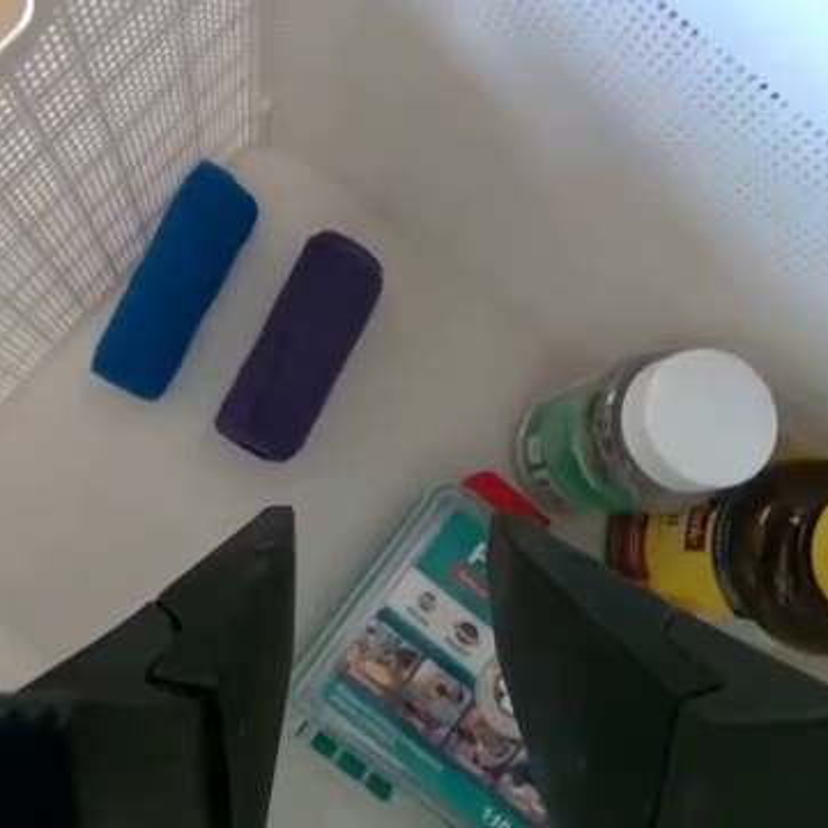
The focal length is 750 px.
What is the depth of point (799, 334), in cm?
23.9
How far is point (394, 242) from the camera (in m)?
0.368
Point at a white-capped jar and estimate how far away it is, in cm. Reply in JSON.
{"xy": [658, 435], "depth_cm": 25.3}
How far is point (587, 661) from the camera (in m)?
0.075
